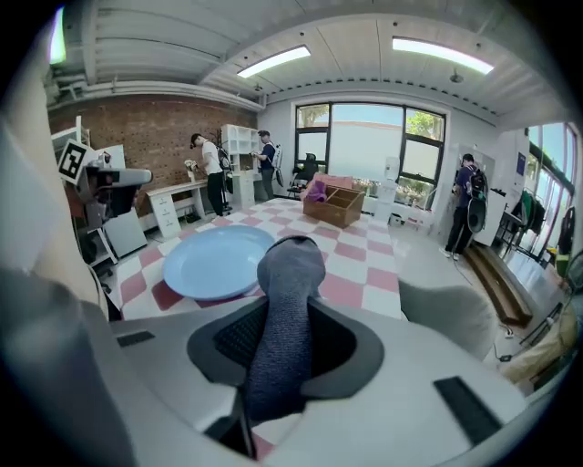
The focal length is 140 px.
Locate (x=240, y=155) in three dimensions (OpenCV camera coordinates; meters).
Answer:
(-1.268, -1.938, 3.205)

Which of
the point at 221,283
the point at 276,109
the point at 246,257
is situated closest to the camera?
the point at 221,283

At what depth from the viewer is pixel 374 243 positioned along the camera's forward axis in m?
0.376

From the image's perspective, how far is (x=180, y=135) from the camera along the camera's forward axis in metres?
1.970

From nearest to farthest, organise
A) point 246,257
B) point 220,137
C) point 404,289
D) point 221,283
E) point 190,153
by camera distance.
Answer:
point 221,283
point 246,257
point 404,289
point 190,153
point 220,137

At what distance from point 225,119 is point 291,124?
1658 mm

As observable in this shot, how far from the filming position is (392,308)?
0.614ft

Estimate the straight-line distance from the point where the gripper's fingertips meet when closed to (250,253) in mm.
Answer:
235

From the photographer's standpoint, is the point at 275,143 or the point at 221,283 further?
the point at 275,143

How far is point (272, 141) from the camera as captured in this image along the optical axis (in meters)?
3.503

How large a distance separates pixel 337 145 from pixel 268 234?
11.725 ft

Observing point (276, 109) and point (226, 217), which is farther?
point (276, 109)

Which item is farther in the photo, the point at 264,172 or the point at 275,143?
the point at 275,143

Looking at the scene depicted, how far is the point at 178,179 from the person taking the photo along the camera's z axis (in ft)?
7.309

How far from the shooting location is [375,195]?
295.3cm

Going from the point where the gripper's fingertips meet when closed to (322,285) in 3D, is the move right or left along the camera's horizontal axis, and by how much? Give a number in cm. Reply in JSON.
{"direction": "right", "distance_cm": 6.9}

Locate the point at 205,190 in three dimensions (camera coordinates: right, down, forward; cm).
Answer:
(-177.7, -85.2, 260.6)

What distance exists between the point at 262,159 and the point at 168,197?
6.183 ft

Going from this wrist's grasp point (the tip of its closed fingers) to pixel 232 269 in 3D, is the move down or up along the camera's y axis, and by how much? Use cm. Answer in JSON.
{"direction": "down", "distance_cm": 3.0}

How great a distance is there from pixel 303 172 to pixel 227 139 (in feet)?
6.534

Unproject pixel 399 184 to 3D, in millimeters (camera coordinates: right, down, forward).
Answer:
(2540, -1046, 2577)

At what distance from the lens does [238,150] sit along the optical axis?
2.916 meters

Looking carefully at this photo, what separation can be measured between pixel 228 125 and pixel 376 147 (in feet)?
11.037

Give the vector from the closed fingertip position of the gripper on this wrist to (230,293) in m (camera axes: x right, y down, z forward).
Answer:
(-0.081, 0.041, 0.080)

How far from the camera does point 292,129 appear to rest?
3174 mm

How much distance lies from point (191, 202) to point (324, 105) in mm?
3868

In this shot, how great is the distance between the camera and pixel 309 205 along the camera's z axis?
21.38 inches
